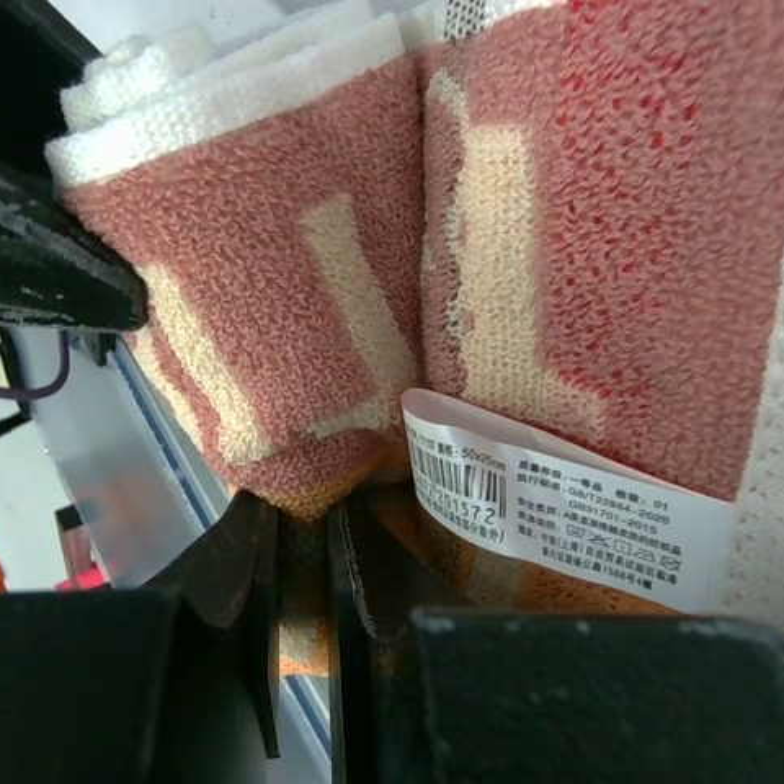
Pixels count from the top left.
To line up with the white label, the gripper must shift right.
